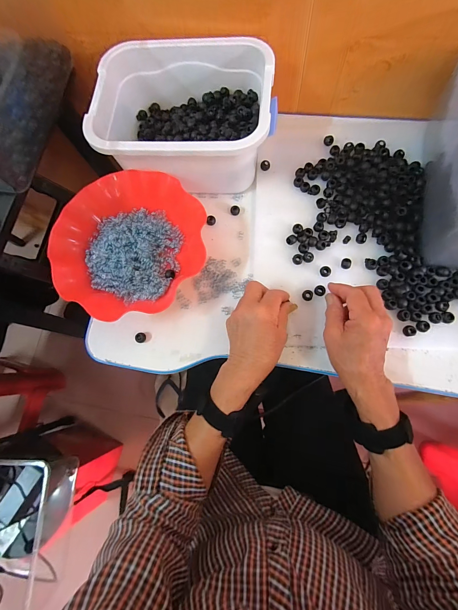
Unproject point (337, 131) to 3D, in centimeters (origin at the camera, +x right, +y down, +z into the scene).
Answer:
(18.4, -29.4, 46.4)

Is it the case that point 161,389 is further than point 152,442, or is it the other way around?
point 161,389

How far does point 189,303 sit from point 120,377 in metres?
0.78

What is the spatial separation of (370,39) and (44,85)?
0.46 m

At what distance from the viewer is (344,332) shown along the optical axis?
328mm

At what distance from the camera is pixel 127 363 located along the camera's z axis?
1.368 feet

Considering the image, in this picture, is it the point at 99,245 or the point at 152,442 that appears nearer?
the point at 152,442

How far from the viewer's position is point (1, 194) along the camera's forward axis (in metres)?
0.39

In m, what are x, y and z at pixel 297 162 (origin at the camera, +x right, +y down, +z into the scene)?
(0.112, -0.233, 0.449)

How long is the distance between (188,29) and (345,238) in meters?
0.39

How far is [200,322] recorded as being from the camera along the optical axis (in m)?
0.42

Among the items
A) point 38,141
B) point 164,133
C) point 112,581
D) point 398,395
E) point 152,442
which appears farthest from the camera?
point 398,395

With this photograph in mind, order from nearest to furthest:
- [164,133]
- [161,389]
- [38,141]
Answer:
[38,141] < [164,133] < [161,389]

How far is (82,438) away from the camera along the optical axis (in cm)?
92.7

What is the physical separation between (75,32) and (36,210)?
290mm

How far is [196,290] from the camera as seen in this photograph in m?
0.43

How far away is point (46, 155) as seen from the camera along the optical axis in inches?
26.14

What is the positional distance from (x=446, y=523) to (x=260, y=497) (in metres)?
0.21

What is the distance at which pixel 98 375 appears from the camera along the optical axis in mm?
1097

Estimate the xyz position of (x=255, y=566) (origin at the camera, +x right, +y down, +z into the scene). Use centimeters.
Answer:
(2.7, 26.7, 28.1)

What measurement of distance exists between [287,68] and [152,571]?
65.8 cm

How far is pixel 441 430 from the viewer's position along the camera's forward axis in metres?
0.96
